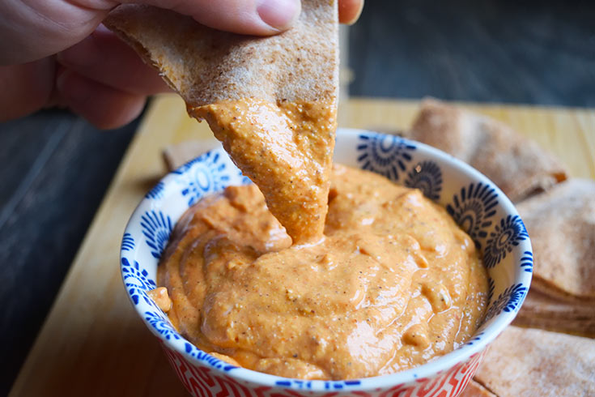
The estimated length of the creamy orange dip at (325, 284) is 9.2 cm.
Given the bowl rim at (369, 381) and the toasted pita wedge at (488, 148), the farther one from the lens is the toasted pita wedge.
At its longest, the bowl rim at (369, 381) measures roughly 9.5 cm.
